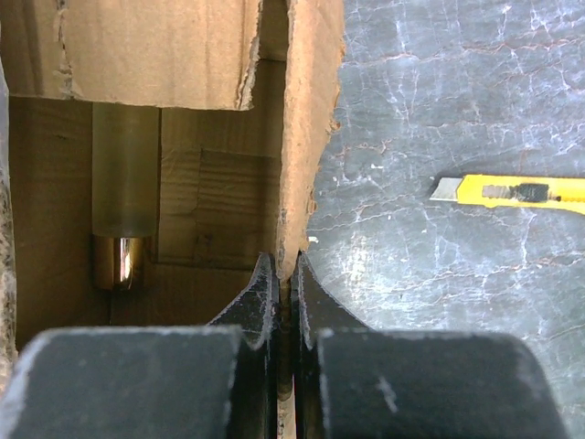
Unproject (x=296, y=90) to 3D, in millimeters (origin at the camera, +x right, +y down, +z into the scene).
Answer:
(2, -40, 109)

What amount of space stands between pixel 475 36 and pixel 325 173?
15.3cm

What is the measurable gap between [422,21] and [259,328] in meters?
0.28

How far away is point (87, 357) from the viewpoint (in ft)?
0.11

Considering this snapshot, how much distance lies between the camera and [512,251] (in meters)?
0.28

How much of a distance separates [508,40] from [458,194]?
121 millimetres

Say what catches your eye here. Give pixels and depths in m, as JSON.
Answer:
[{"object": "yellow utility knife", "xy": [512, 190], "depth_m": 0.270}]

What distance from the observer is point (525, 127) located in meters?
0.27

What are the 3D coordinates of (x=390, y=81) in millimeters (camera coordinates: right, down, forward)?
(77, -106, 274)

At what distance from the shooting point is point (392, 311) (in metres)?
0.29

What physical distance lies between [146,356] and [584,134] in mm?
347

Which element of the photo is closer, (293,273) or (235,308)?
(235,308)

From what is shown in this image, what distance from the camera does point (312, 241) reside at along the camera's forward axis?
0.951 ft

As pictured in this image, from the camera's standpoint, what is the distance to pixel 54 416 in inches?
1.19

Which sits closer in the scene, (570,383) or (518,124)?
(518,124)

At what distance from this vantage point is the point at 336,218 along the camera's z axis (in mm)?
287

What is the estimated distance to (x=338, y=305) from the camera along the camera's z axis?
0.09 meters

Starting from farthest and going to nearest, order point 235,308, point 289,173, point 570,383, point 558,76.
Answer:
point 570,383, point 558,76, point 289,173, point 235,308
